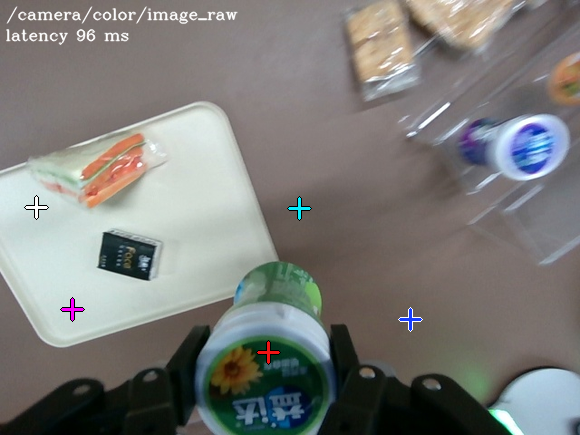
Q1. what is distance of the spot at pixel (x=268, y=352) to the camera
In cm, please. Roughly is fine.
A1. roughly 12 centimetres

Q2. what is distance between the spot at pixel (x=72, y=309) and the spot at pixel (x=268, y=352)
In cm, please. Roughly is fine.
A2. roughly 53 centimetres

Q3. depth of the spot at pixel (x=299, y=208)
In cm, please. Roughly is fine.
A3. roughly 49 centimetres

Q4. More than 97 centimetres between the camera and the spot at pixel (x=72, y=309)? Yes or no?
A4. no

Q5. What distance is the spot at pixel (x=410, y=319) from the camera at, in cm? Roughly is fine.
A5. roughly 53 centimetres

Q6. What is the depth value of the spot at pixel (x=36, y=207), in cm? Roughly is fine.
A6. roughly 48 centimetres

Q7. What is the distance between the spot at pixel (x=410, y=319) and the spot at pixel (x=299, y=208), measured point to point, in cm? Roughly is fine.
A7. roughly 24 centimetres

